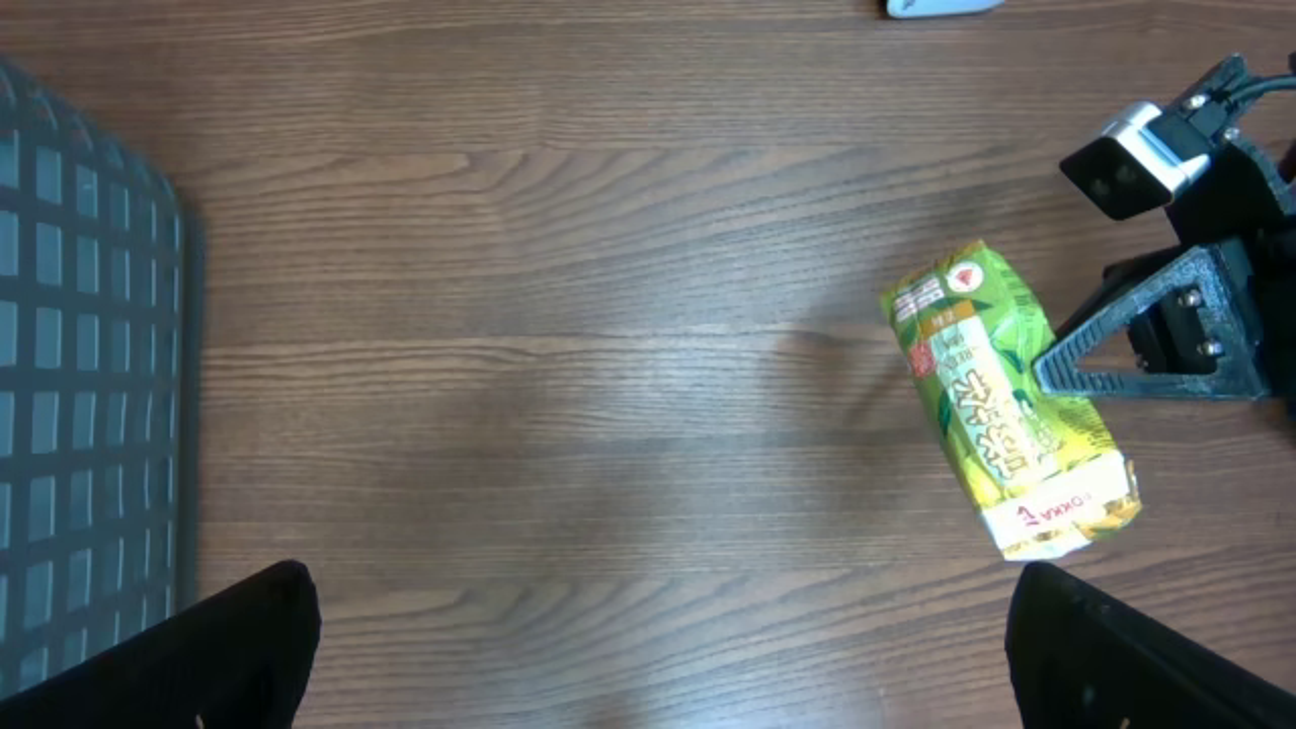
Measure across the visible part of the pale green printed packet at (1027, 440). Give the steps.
Physical size ≈ 12.9 cm
Endpoints: (931, 268), (1086, 544)
Apparent size = √((1086 - 931)² + (544 - 268)²) = 317 px
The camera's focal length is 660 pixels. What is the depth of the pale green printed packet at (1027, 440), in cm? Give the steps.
Distance from the camera = focal length · physical size / apparent size = 660 · 12.9 / 317 = 26.9 cm
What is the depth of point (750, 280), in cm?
44.0
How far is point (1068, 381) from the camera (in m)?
0.27
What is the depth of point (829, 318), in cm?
44.1
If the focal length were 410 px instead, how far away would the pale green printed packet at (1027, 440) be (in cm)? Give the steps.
Distance from the camera = focal length · physical size / apparent size = 410 · 12.9 / 317 = 16.7 cm
